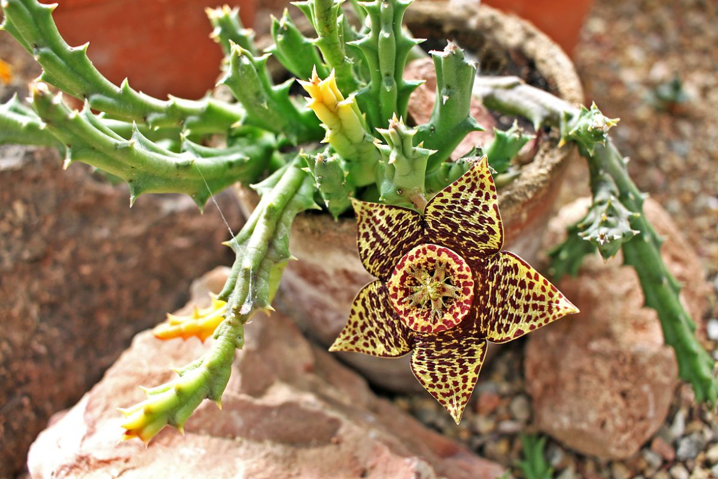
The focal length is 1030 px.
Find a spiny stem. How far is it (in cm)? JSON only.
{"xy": [142, 154], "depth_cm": 25.4}
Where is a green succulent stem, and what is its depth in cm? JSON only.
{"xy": [239, 299], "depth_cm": 26.0}
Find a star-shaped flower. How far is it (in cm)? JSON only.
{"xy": [444, 287], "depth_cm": 26.3}
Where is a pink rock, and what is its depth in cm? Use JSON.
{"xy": [609, 349], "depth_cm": 34.8}
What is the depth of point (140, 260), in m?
0.394
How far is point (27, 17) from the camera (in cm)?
25.5
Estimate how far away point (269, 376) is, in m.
0.328
